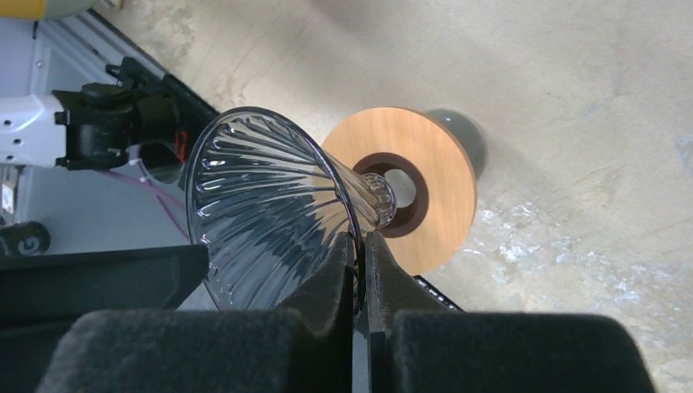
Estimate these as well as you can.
How do pixel (192, 115) and pixel (464, 174) compare, which is closer to the camera? Answer in a sentence.
Checking pixel (192, 115) against pixel (464, 174), the one with less depth is pixel (464, 174).

What distance is there between pixel (56, 283) and pixel (509, 241)? Answer in a sentence.
The 3D distance between pixel (56, 283) and pixel (509, 241) comes to 35.7 centimeters.

camera to pixel (303, 242) distance pls
Answer in a sentence.
Pixel (303, 242) sits 20.1 centimeters from the camera.

Find the depth of pixel (556, 84). Answer in a sentence.
In this image, the depth of pixel (556, 84) is roughly 33.0 centimeters.

Pick the farther one: pixel (509, 241) or pixel (56, 283). Answer in a sentence.
Ranking pixel (509, 241) and pixel (56, 283) by depth, the farther comes out as pixel (509, 241).

